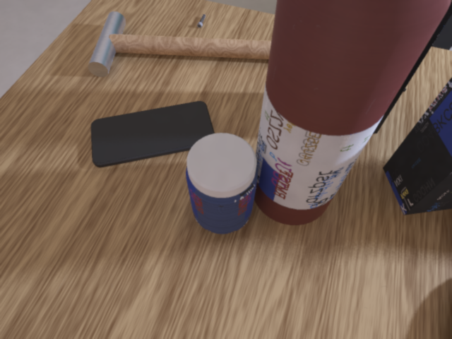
[request] From where this photo was taken, how far away is the hammer at x=166, y=46?
a. 47.1 cm b. 13.3 cm c. 7.1 cm d. 25.0 cm
[reply] a.
[request] From where this photo was taken, how far away is the jar at x=222, y=181?
a. 84.9 cm b. 27.1 cm c. 48.0 cm
[reply] b.
[request] From where this photo was taken, how far away is the phone at x=149, y=133?
a. 21.4 cm b. 6.0 cm c. 11.3 cm d. 40.6 cm
[reply] d.
[request] From where this photo was taken, how far away is pixel x=373, y=239?
a. 18.0 cm b. 127.6 cm c. 66.4 cm d. 34.6 cm
[reply] d.
[request] From where this photo was taken, how far away is pixel x=93, y=61?
a. 44.6 cm b. 72.4 cm c. 117.5 cm d. 190.7 cm
[reply] a.
